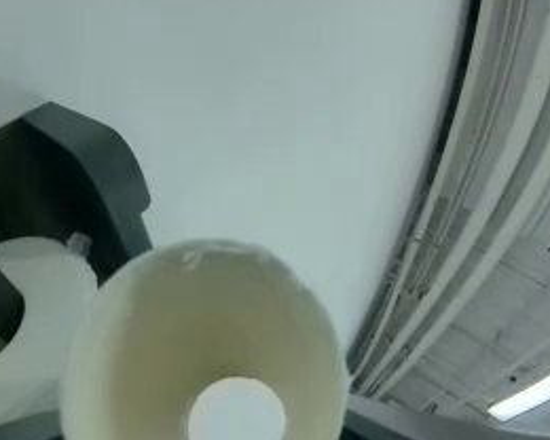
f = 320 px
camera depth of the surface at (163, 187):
291 mm
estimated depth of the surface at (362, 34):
490 mm
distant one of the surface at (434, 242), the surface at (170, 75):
the surface at (434, 242)
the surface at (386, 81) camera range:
665 mm
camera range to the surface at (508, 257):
2089 mm
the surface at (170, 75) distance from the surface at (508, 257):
2589 mm
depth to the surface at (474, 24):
1299 mm
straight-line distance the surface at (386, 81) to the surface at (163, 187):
577 mm
